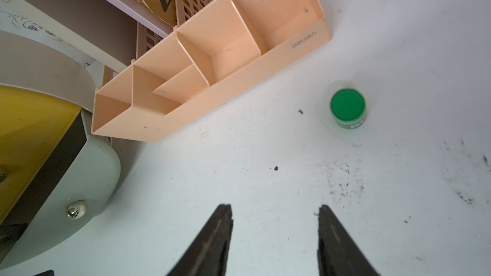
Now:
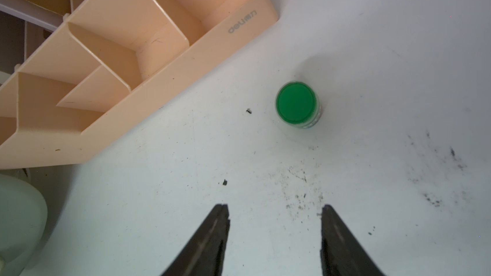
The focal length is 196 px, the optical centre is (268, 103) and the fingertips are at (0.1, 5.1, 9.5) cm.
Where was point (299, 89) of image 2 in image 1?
[351, 94]
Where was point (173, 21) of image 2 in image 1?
[252, 36]
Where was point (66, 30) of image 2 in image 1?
[175, 37]
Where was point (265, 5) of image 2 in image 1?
[324, 28]
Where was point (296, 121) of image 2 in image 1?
[347, 119]
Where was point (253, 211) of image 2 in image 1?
[300, 194]
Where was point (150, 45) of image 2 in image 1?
[223, 53]
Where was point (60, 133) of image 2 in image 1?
[153, 113]
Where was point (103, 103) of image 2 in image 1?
[182, 95]
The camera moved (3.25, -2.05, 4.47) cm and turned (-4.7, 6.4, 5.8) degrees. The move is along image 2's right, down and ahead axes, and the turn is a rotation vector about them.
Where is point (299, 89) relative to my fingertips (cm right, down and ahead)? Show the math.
Match in image 1: (351, 94)
Lens distortion: small
With the camera's turn undone = (351, 94) rotated by (4.7, -6.4, -5.8) degrees = (325, 71)
Disparity in x = 325 - 299 = 26 px
Pixels from centre = 325 - 268 = 57 px
Depth = (focal length · move right - pixels from centre · move ahead) / disparity = (196 · 3.25 - 57 · 4.47) / 26 = (637 - 254.79) / 26 = 382.21 / 26 = 14.7 cm
Right of the camera = (x - centre x) · depth / focal length = (299 - 268) · 14.7 / 196 = 2.3 cm
Down from the camera = (y - centre y) · depth / focal length = (89 - 103) · 14.7 / 196 = -1.0 cm
From the fingertips = (right, down, depth) - fingertips = (2.3, -1.0, 14.7) - (0.1, 5.1, 9.5) = (2.2, -6.1, 5.2) cm
Would closing now pinch that exact spot? no
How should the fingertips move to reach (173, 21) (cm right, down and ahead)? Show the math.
Match in image 1: (252, 36)
Lens distortion: small
With the camera's turn undone = (252, 36) rotated by (4.7, -6.4, -5.8) degrees = (221, 19)
Disparity in x = 221 - 173 = 48 px
Pixels from centre = 221 - 268 = -47 px
Depth = (focal length · move right - pixels from centre · move ahead) / disparity = (196 · 3.25 - (-47) · 4.47) / 48 = (637 - (-210.09)) / 48 = 847.09 / 48 = 17.6 cm
Right of the camera ≈ -8.6 cm
Down from the camera ≈ -6.9 cm
From the fingertips = (right, down, depth) - fingertips = (-8.6, -6.9, 17.6) - (0.1, 5.1, 9.5) = (-8.7, -12.0, 8.1) cm
Would closing now pinch that exact spot? no
